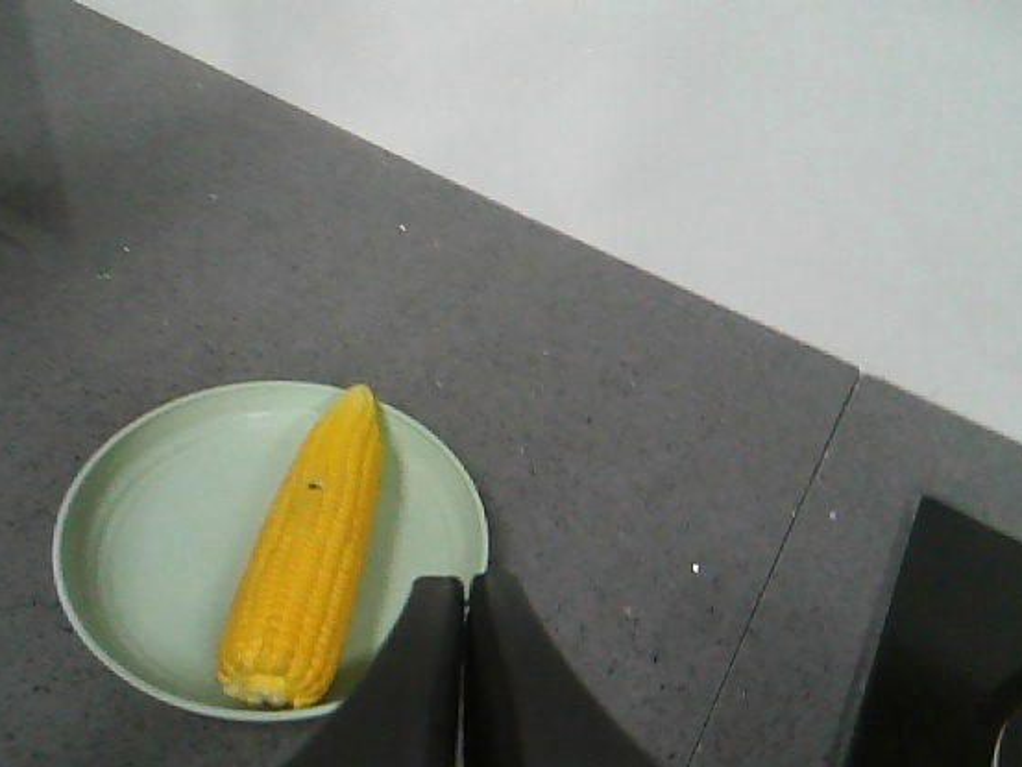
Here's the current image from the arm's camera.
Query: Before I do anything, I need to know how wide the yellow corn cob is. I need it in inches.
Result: 1.9
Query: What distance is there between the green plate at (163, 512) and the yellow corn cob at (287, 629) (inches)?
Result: 4.6
